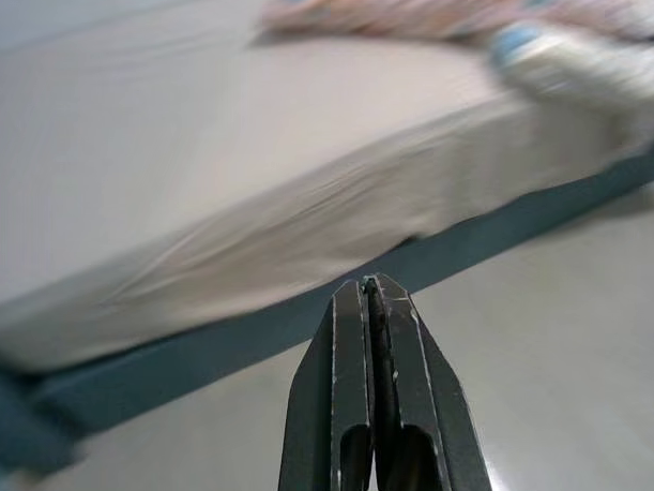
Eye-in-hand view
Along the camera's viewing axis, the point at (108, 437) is 0.84 meters out.
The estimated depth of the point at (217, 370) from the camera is 0.88 meters.
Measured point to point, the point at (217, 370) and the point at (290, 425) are 0.87 meters apart.
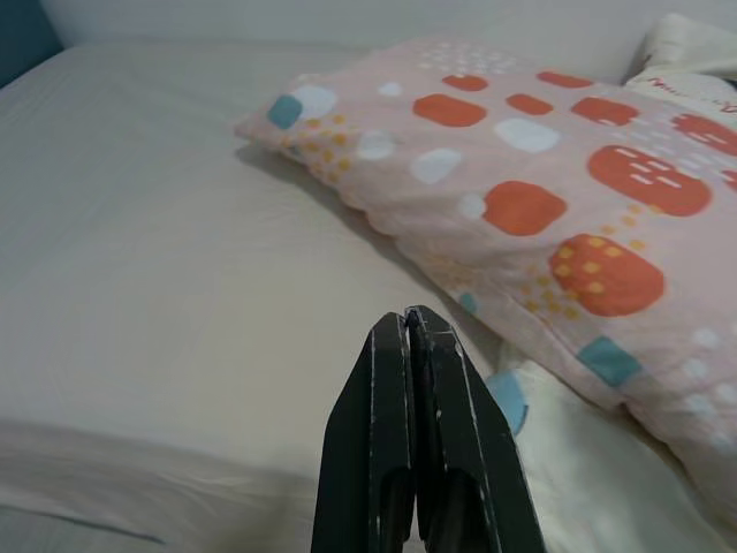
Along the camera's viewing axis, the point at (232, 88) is 0.82 meters out.
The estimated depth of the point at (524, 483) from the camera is 0.06 meters.
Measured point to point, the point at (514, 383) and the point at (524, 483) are 0.32 meters apart.
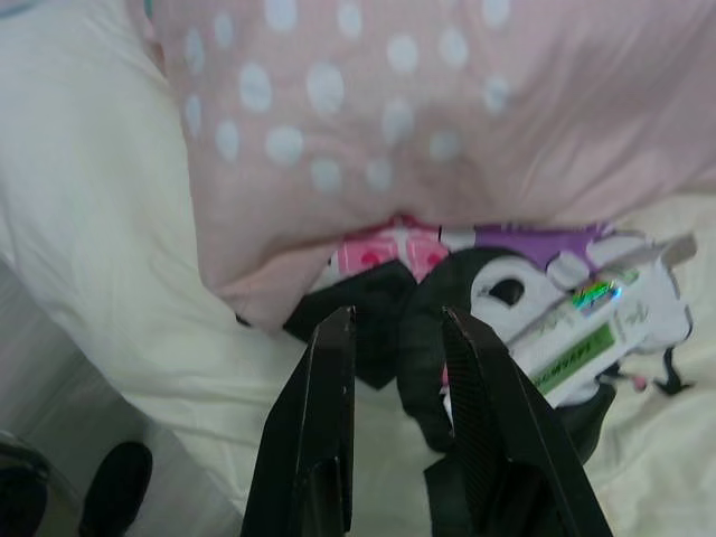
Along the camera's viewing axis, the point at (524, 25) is 0.17 meters out.
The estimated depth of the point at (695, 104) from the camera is 0.21 meters.
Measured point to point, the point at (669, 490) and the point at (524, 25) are 0.23 meters apart.
